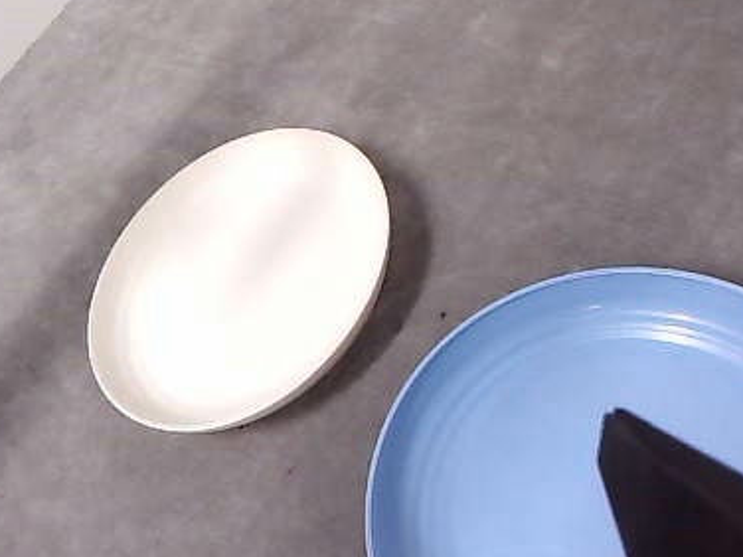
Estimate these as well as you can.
- Give the lateral move that would center the gripper on the white plate at <240, 275>. (Unit: metres)
= left 0.020
- Camera view: the blue plate at <524, 467> left or right of the gripper?
= right
- What's the distance from my viewpoint to the white plate at <240, 275>, in metres? Leave out the unit.
= 0.531
- What's the approach distance from the fingertips to the blue plate at <524, 467>, in metres? Leave out the unit.
= 0.208
- My hand camera: how far up or down to the blue plate at <524, 467> from my aim, in metres?
= down 0.157
